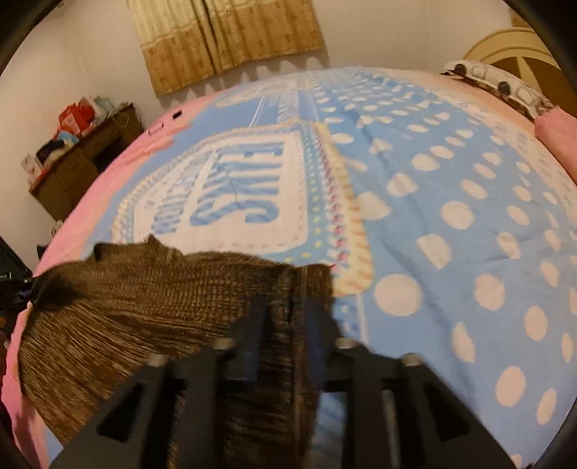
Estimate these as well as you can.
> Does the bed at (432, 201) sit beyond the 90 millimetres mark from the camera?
yes
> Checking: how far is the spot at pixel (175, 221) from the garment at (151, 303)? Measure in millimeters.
106
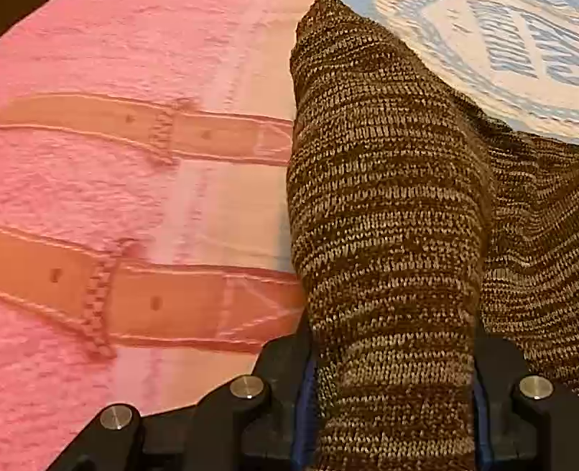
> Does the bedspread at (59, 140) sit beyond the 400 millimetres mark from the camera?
no
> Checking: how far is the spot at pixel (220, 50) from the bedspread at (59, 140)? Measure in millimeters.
145
